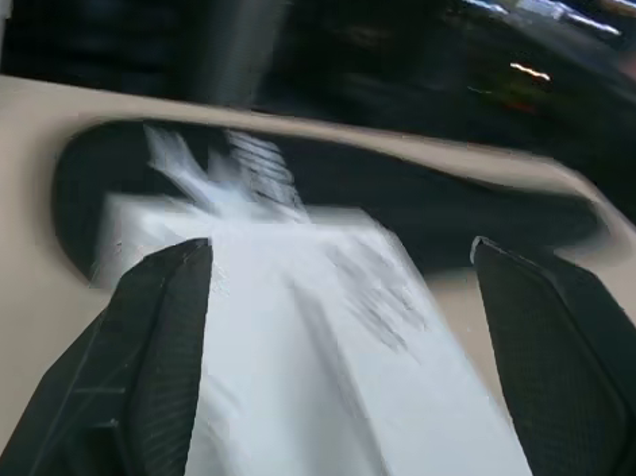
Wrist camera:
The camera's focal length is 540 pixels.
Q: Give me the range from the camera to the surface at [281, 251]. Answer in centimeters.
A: 21.8
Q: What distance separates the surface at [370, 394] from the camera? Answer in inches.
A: 7.0
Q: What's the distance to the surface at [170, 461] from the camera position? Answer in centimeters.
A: 7.2
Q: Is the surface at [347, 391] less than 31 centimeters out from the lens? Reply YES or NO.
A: YES
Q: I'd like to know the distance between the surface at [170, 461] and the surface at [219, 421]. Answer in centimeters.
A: 8.3
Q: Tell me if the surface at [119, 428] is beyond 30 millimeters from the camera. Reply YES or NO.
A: YES
